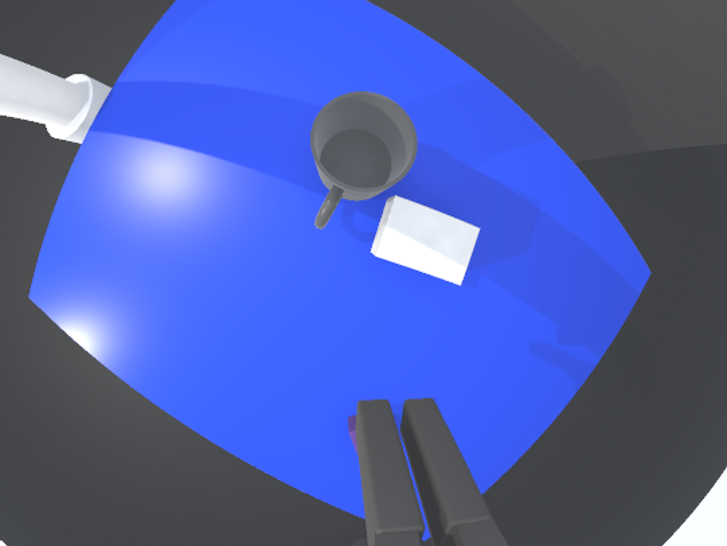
Q: Which one is less far from the gripper tips: the mug or the box at pixel (425, 240)?
A: box
Q: How much farther forward along the tool axis is point (286, 31) than the fingertips? Report lengths in millimeters.
A: 283
Q: How much reach is still needed along the approach axis to get level with point (469, 80)? Report lengths in millimeters.
A: 277
